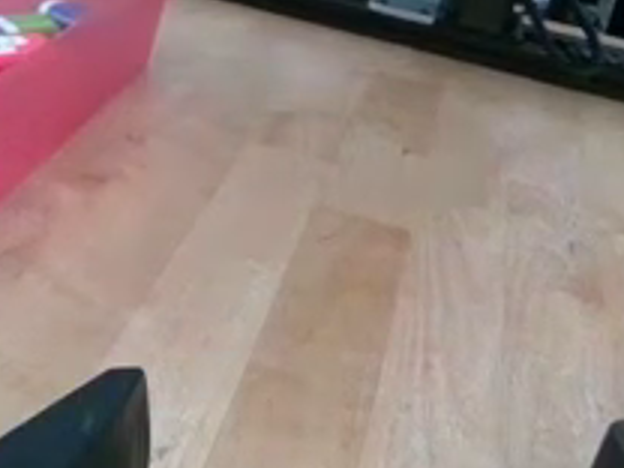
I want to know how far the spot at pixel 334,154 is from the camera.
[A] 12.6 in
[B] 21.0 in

B

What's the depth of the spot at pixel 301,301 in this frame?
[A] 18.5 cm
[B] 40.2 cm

B

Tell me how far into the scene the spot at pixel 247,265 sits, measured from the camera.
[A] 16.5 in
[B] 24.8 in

A

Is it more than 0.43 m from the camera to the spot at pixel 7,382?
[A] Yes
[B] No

B

